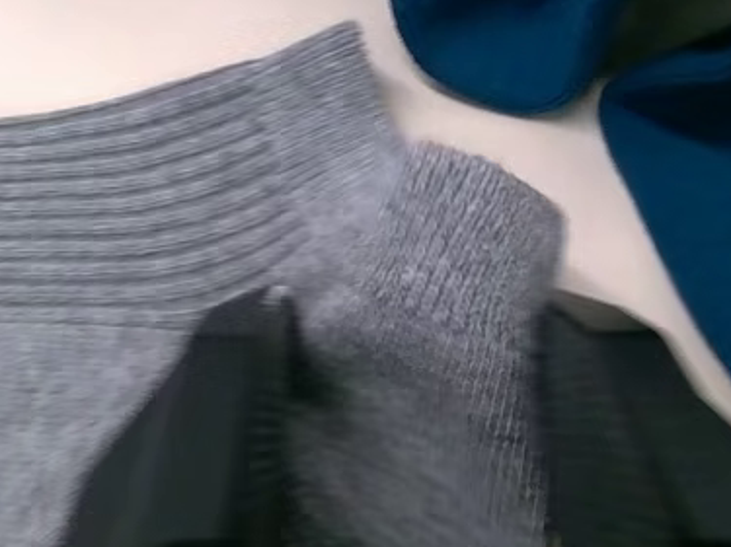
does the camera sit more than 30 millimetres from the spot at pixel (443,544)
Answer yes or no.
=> yes
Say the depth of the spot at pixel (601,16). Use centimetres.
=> Depth: 10.6 centimetres.
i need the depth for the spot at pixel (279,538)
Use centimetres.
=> Around 7.7 centimetres.
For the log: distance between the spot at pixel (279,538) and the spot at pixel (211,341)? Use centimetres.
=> Estimated: 2.1 centimetres.
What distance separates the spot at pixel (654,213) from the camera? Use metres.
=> It's 0.109 metres away.
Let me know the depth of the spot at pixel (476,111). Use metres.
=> Around 0.122 metres.
